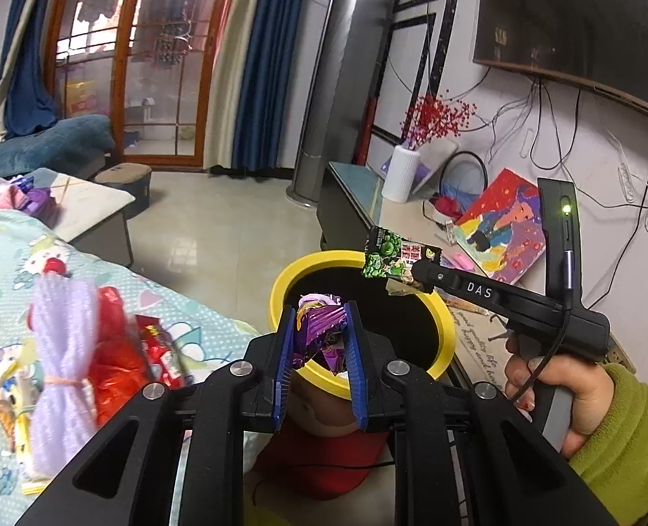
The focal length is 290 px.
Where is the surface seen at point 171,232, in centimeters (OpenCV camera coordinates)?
(-77.5, -15.1, 131.1)

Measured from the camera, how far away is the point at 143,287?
0.26m

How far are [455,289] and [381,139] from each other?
1.66 metres

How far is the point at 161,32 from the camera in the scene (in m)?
1.39

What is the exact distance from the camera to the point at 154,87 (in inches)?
64.97

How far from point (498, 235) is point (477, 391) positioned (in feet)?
2.61

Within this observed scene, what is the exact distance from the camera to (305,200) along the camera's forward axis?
184.0 centimetres

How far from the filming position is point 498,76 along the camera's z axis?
0.71 meters

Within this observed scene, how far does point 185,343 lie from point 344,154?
1744 millimetres

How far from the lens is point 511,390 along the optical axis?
0.524 feet

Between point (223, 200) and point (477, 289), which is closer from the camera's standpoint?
point (477, 289)

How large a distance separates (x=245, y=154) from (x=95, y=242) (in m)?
1.42

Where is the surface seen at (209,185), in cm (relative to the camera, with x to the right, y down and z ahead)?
(-80.1, -53.5, 183.6)

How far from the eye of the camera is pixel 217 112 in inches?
64.70

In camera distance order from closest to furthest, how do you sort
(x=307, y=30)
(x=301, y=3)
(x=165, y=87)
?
(x=301, y=3)
(x=307, y=30)
(x=165, y=87)

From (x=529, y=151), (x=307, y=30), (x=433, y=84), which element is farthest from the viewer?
(x=307, y=30)

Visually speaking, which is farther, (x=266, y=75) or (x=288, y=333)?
(x=266, y=75)

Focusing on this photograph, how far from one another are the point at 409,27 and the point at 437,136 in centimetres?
98.8

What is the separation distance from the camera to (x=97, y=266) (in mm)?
265

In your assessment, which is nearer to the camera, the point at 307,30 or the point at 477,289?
the point at 477,289

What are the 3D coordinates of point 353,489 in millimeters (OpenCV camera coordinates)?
(56, 415, 398)

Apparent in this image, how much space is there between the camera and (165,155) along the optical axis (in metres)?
1.97

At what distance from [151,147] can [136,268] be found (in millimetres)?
1486
